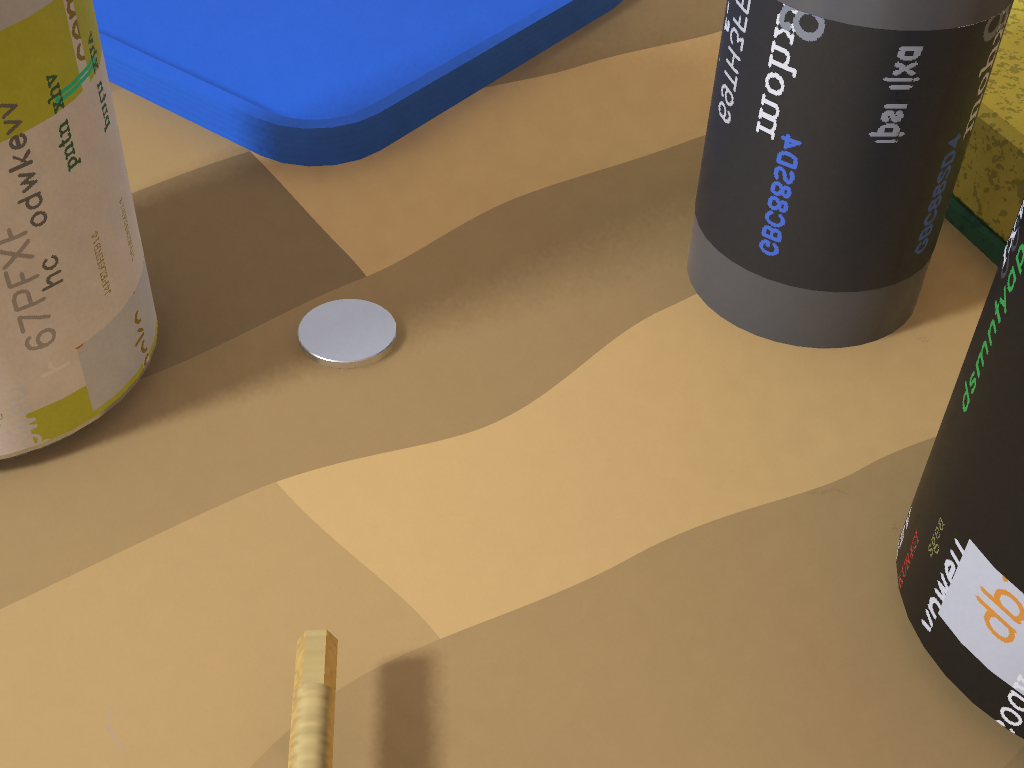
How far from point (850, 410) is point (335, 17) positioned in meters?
0.20

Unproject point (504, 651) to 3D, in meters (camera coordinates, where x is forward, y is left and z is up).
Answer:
(0.204, 0.001, -0.043)

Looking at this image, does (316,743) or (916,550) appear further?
(916,550)

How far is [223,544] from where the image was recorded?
0.716 feet

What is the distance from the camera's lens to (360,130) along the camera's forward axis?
1.004 feet

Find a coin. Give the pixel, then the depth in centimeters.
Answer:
[347, 333], 25.8 centimeters

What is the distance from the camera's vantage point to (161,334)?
25.9 cm

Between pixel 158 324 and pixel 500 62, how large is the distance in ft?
0.43

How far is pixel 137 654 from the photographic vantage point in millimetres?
201

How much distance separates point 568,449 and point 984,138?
4.87 inches

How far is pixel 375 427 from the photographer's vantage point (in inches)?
9.49

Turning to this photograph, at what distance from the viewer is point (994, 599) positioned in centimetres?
18.0

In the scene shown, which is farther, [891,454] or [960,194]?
[960,194]

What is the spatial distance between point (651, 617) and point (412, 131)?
6.33 inches

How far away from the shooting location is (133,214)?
234 mm

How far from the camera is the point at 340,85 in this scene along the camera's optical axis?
33.2 centimetres

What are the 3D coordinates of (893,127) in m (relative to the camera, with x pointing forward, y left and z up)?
(0.228, -0.069, 0.047)

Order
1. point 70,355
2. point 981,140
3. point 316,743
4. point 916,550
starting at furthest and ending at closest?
point 981,140 > point 70,355 > point 916,550 > point 316,743
